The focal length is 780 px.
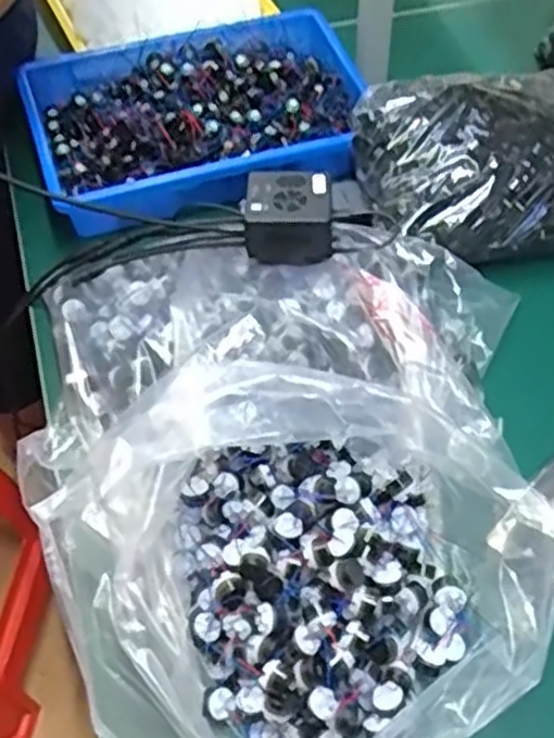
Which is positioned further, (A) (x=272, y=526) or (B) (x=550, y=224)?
(B) (x=550, y=224)

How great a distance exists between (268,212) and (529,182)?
26.5cm

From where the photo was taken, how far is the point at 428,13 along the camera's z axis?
1.075 meters

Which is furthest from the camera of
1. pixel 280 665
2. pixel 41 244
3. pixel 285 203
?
pixel 41 244

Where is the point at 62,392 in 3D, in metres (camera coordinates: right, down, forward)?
(-0.191, 0.023, 0.717)

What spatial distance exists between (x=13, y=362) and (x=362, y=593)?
929 millimetres

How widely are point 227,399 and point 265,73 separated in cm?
54.3

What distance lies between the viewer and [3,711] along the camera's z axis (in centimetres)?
124.8

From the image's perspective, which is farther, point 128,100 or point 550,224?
point 128,100

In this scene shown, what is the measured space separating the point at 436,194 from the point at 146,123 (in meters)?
0.344

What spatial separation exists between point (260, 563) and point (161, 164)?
19.76 inches

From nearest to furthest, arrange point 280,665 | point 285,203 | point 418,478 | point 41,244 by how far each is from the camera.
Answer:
point 280,665 → point 418,478 → point 285,203 → point 41,244

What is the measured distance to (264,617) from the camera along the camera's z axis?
0.533 metres

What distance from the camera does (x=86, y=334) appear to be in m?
0.711

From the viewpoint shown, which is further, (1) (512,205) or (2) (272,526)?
(1) (512,205)

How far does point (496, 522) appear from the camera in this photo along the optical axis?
0.624 metres

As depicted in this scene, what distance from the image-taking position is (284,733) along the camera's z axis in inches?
21.21

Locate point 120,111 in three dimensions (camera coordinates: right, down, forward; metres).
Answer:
(-0.176, -0.290, 0.935)

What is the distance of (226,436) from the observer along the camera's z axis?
0.503 metres

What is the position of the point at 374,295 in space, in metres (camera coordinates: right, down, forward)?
(0.081, -0.060, 0.649)

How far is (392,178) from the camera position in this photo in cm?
81.1

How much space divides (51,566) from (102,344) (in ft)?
0.829

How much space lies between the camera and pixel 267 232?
27.65 inches
